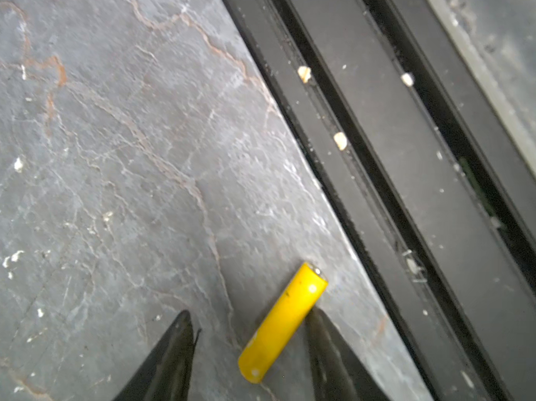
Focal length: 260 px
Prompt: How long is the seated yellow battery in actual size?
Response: 4.6 cm

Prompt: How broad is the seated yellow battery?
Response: 1.1 cm

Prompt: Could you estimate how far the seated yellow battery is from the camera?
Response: 9.2 cm

